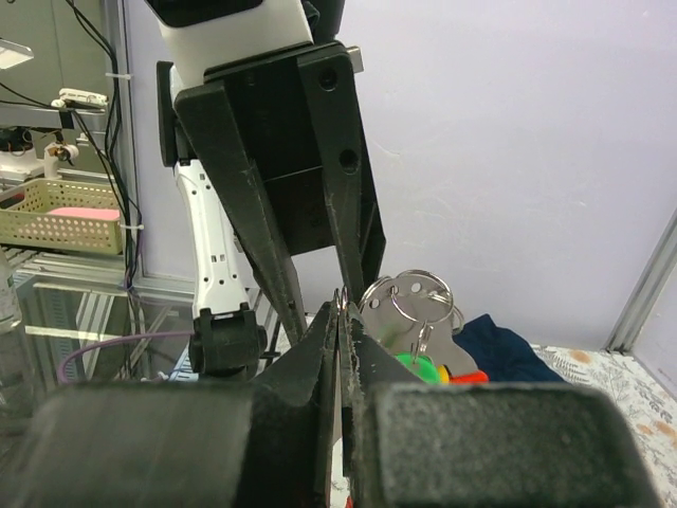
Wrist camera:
Compute the depth of the surface at (659, 406) in camera coordinates. Use millimeters.
Answer: 694 mm
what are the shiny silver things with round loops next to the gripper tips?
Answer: keys on a metal ring
distance camera the surface at (284, 259)
Use millimeters.
Answer: 182 mm
Which is closer: the surface at (236, 219), the surface at (549, 451)?
Answer: the surface at (549, 451)
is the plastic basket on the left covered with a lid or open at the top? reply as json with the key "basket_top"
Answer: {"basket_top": "open"}
From this vantage point, how far off is the beige basket at (32, 231)? Use millimeters.
Answer: 856 mm
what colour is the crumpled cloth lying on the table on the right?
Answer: dark navy blue
